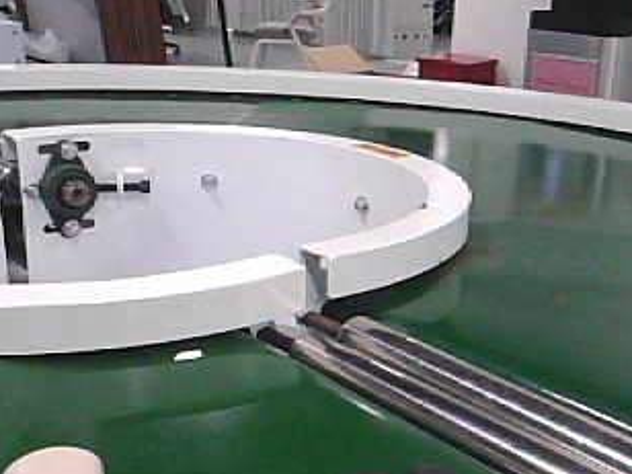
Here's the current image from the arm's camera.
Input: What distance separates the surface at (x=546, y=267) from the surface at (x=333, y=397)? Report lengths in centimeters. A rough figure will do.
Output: 31 centimeters
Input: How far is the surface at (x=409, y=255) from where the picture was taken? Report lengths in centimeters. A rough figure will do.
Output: 76 centimeters
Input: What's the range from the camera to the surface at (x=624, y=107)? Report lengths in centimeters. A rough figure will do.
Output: 145 centimeters
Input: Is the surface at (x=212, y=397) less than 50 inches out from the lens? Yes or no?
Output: Yes
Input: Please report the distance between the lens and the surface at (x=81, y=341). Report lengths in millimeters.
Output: 627 millimeters
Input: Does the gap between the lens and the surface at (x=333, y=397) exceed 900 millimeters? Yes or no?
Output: No
